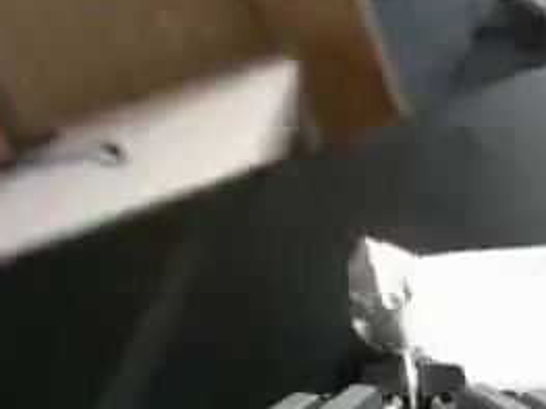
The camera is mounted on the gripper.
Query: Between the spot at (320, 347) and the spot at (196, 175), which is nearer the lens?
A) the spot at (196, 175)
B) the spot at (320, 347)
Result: B
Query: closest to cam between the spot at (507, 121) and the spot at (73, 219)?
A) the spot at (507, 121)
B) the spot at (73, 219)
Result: A
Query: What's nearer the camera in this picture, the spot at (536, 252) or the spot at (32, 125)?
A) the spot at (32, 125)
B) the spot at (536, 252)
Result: B
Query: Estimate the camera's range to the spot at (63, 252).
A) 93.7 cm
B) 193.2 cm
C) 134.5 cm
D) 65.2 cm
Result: D
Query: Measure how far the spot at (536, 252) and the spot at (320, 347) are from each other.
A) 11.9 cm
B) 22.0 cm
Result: A
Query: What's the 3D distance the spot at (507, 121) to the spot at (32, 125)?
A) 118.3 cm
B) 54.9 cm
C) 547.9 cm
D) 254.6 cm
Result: A
